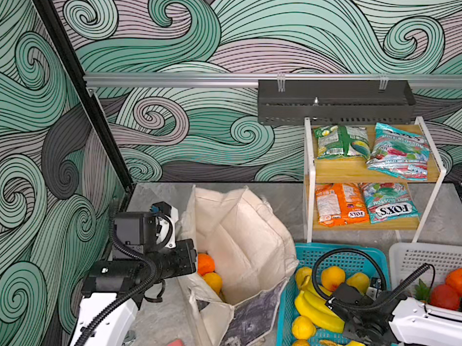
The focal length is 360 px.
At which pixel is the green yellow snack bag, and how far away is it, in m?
(338, 140), 0.797 m
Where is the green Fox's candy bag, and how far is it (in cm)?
(385, 201), 93.3 cm
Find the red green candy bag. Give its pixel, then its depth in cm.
(397, 153), 78.2 cm
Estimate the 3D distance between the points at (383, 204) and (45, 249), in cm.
84.3
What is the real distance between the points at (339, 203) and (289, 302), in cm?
28.6
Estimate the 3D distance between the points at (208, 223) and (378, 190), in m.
0.454
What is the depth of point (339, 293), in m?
0.696
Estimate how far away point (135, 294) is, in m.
0.490
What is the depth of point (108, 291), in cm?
50.2
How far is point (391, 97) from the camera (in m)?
0.962
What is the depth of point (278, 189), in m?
1.215
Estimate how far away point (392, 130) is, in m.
0.854
